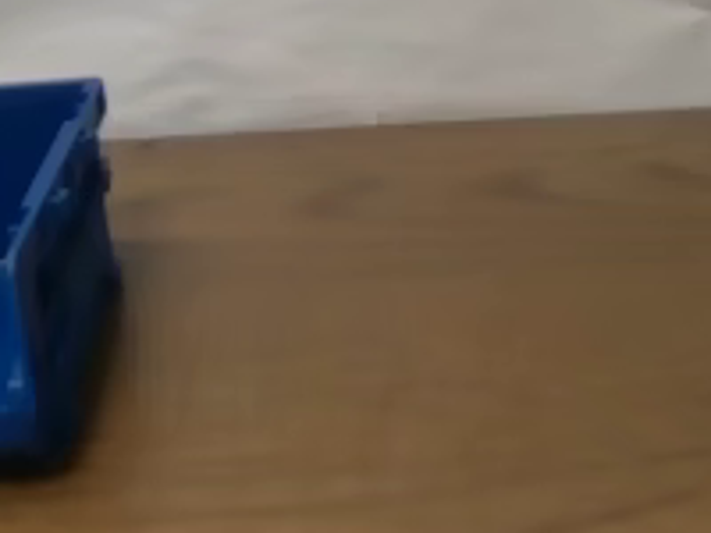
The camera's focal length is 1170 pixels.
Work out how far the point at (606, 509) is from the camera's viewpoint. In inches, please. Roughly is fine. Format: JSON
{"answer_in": 14}

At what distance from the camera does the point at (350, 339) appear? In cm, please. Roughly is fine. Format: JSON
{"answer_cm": 45}

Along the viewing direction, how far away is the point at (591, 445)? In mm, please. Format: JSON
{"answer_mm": 384}

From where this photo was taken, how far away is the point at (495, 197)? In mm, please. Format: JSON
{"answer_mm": 546}

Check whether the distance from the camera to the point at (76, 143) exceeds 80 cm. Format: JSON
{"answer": false}

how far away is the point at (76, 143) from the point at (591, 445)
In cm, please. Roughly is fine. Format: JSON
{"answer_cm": 21}

